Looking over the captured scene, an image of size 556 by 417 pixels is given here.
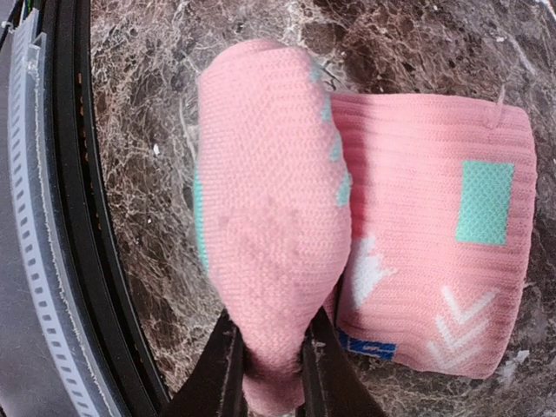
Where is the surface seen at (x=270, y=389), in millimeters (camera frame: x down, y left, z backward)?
(45, 0, -66)

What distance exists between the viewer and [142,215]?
0.136m

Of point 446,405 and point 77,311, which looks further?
point 77,311

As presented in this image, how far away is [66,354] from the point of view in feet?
0.555

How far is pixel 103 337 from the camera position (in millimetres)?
154

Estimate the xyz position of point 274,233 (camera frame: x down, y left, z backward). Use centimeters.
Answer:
(0.5, -0.1, -6.5)

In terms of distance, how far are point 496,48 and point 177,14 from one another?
0.481 ft

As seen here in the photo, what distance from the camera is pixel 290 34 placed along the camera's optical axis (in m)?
0.107

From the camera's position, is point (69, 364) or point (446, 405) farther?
point (69, 364)

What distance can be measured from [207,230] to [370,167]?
0.045 meters

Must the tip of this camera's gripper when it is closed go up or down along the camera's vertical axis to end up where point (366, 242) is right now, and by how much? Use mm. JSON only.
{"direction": "up", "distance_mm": 21}

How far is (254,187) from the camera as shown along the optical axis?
0.214 feet

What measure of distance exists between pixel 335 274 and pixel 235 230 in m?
0.025

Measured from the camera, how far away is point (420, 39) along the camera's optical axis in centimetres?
9.0

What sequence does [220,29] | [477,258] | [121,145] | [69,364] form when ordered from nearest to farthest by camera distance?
[477,258]
[220,29]
[121,145]
[69,364]

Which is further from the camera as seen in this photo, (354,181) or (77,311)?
(77,311)

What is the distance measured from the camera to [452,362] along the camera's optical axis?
0.222 ft

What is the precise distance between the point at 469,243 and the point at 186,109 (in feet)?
0.393

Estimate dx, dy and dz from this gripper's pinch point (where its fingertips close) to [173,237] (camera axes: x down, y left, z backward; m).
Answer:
(-0.017, 0.045, -0.049)

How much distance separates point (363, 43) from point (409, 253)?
0.079m

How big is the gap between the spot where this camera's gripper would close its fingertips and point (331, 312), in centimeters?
1.8

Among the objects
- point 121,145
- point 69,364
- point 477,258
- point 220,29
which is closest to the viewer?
point 477,258

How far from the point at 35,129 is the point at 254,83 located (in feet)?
0.668

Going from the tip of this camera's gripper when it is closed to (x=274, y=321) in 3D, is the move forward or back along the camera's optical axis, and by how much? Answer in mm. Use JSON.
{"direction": "back", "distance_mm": 18}

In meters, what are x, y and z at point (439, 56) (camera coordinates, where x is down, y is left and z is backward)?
(-0.057, -0.063, -0.088)

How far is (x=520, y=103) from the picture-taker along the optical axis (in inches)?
3.09

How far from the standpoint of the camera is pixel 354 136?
0.252ft
